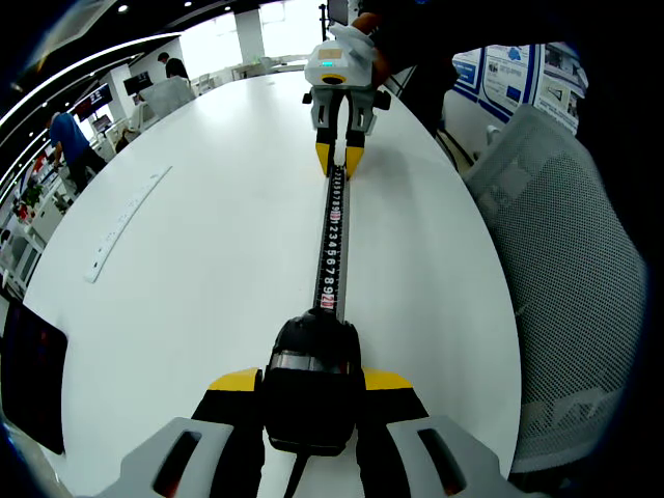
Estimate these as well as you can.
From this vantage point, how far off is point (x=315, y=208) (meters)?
approx. 0.263 meters
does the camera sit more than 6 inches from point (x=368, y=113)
yes
